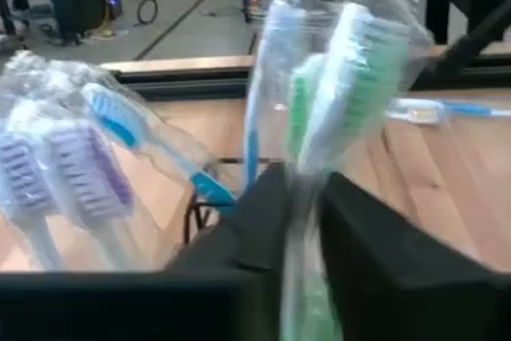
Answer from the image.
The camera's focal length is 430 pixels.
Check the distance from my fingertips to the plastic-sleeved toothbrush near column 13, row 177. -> About 76 millimetres
